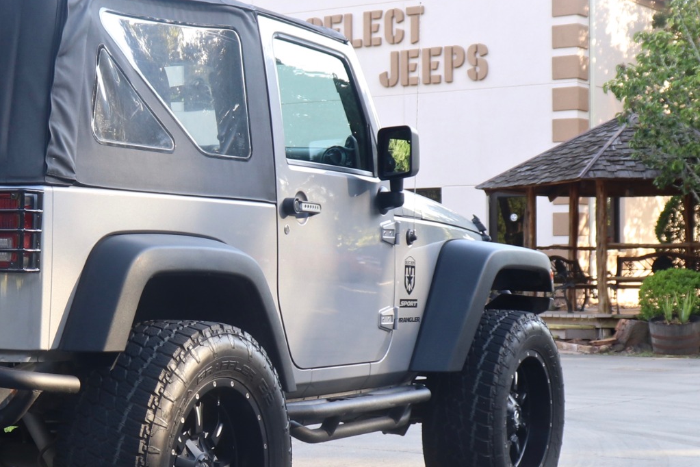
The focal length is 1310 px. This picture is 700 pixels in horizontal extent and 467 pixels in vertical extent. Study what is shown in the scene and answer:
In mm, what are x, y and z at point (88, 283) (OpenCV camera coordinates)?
(-838, 160, 4169)

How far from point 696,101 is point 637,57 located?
147 cm

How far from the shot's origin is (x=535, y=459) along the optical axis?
22.2ft

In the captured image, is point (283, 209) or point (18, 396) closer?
point (18, 396)

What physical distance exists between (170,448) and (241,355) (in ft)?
1.54

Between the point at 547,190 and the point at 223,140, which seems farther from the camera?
the point at 547,190

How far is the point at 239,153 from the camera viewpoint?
16.4ft

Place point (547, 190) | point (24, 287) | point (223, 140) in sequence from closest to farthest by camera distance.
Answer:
point (24, 287) → point (223, 140) → point (547, 190)

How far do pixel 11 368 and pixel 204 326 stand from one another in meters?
0.75

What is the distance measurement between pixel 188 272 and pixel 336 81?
1702 millimetres

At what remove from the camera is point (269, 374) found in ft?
15.6

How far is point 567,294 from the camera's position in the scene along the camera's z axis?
2302cm

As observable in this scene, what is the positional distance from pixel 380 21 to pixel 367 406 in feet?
74.7

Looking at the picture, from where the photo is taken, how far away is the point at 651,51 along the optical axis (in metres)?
19.0

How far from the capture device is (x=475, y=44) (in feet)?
86.9

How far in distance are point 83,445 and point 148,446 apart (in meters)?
0.21

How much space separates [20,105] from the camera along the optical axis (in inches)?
164

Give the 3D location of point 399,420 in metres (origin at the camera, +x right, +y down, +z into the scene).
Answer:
(0.22, 0.84, 5.93)

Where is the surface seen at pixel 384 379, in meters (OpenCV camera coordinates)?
(0.15, 0.65, 5.93)

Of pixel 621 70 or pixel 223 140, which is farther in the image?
pixel 621 70

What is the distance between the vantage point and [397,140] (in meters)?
5.82

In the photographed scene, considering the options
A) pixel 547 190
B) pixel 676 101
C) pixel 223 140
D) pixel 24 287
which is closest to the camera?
pixel 24 287

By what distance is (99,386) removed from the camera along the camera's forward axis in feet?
13.9
